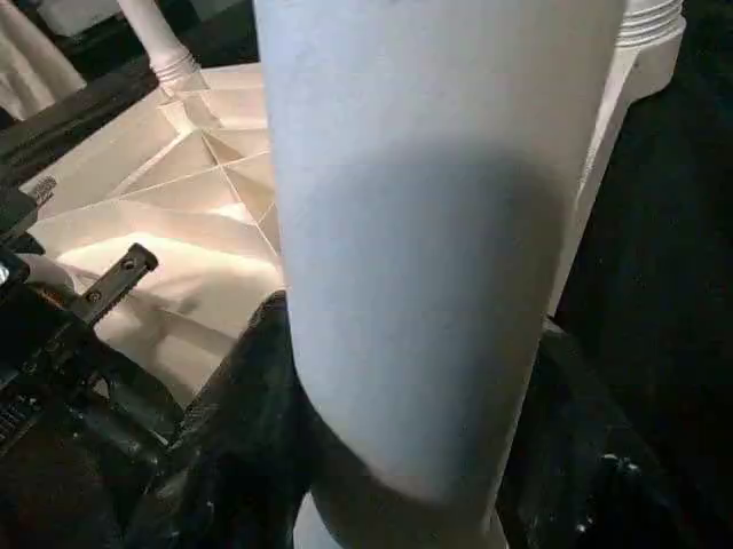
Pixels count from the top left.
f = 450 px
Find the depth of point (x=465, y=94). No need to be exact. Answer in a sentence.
From the lens, point (x=465, y=94) is about 0.04 m away.
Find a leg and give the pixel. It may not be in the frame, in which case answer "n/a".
(x=424, y=229)
